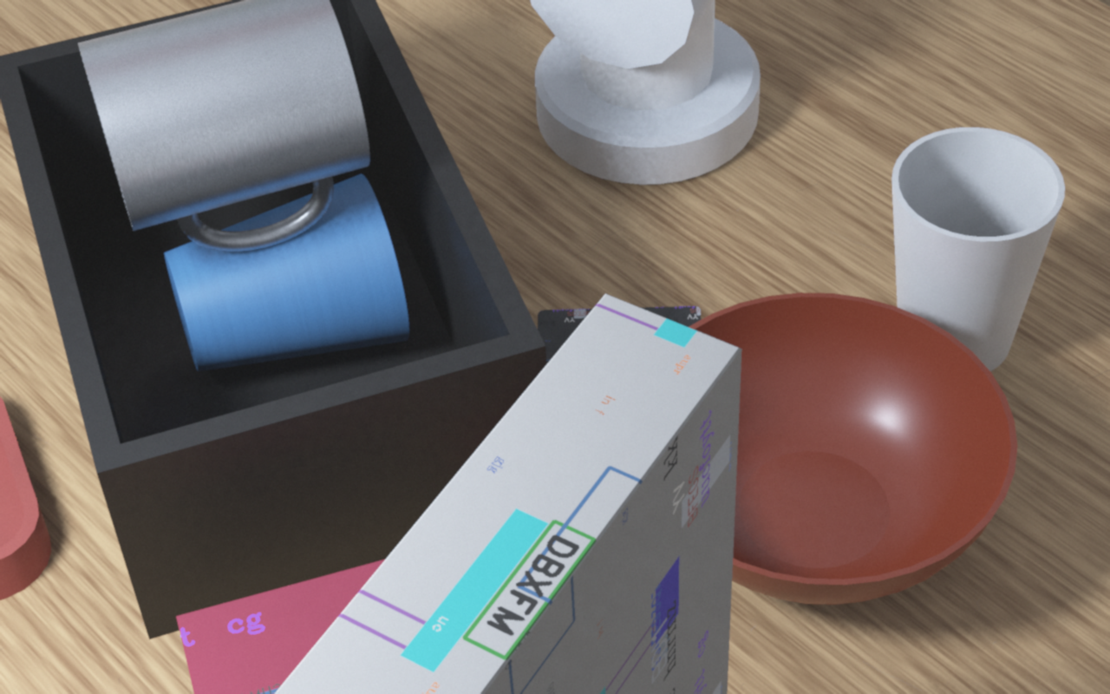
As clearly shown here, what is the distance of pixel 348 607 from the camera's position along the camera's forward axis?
58.8 centimetres

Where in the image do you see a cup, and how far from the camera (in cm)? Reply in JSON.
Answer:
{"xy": [294, 287], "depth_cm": 98.9}

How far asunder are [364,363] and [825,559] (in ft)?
0.86

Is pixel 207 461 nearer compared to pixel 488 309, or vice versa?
pixel 207 461

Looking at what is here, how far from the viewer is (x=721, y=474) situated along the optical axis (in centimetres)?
68.5

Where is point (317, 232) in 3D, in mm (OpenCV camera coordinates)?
(-117, -56, 994)

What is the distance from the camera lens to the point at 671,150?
1.11m

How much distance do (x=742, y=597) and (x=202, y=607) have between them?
25.0 centimetres

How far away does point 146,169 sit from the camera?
35.31 inches

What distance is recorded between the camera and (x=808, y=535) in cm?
95.6

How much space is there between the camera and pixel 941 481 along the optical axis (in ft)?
3.15

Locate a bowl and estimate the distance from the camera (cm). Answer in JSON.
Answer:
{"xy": [858, 447], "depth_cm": 99.1}

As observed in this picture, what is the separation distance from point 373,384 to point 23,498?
0.659 feet

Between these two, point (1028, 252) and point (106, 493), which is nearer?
point (106, 493)

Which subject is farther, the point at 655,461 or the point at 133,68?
the point at 133,68

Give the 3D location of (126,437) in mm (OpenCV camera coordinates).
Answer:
(-216, 46, 1017)

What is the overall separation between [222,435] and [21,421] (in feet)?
0.71

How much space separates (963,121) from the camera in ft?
3.82

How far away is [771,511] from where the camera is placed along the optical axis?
96.7 centimetres
